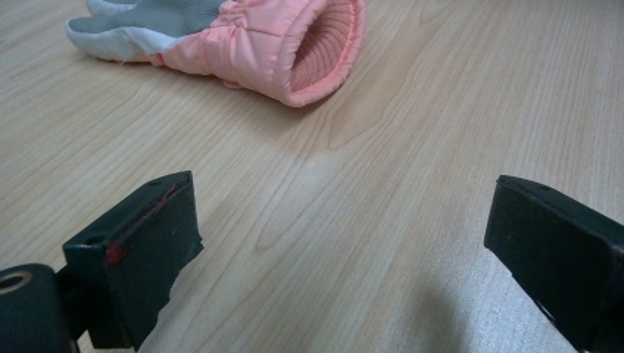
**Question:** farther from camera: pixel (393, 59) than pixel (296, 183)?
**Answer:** Yes.

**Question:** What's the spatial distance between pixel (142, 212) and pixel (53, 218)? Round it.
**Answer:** 4 inches.

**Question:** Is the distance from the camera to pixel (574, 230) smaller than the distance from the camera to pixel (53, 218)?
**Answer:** Yes.

